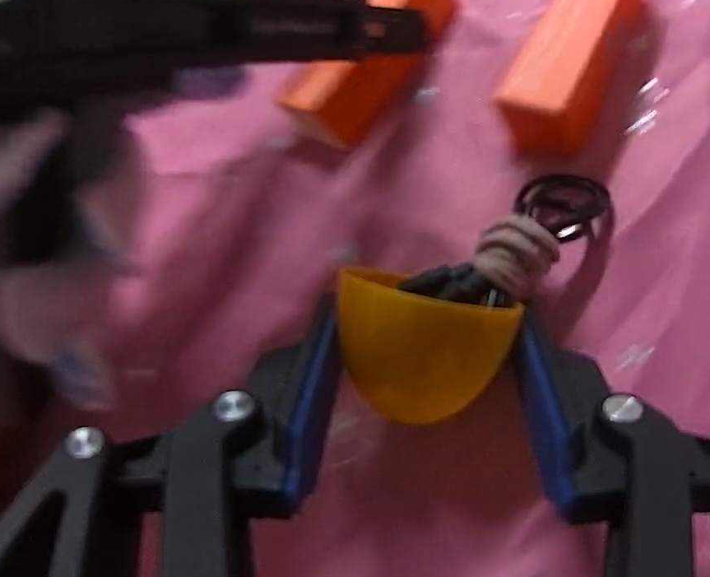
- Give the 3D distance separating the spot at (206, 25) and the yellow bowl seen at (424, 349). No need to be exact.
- Around 8 cm
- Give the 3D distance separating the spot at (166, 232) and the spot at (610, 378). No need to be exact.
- Around 20 cm
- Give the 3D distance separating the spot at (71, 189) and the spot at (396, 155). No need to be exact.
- Around 11 cm
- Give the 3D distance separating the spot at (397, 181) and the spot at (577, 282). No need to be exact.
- Around 8 cm
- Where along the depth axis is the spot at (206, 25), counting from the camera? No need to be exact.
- Around 10 cm
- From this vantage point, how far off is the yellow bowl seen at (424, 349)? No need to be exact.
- Around 10 cm
